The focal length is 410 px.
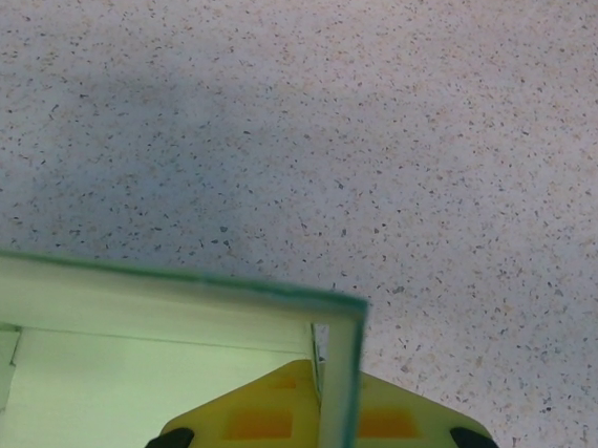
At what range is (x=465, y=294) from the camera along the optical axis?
240 millimetres

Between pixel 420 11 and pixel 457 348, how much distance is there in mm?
267

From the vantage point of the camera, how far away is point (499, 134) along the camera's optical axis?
0.948 ft

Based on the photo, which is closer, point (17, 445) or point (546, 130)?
point (17, 445)

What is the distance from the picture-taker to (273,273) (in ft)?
0.778

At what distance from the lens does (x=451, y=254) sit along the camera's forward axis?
0.250 meters

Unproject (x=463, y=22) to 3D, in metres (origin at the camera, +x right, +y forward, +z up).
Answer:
(0.134, 0.332, 0.165)

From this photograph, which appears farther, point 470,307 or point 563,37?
point 563,37

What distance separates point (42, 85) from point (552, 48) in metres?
0.383

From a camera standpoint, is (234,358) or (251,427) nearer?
(251,427)

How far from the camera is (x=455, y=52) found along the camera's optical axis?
318 millimetres

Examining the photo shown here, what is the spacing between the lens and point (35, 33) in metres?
0.294

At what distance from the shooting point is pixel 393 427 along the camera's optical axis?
7.1cm

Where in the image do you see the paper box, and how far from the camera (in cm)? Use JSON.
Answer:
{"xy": [135, 365], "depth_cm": 20.0}

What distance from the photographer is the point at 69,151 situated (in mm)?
259

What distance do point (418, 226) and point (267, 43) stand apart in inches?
6.86

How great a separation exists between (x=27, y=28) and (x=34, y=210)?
0.471 ft

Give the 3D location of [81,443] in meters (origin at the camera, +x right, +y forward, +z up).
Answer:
(-0.100, 0.190, -0.101)
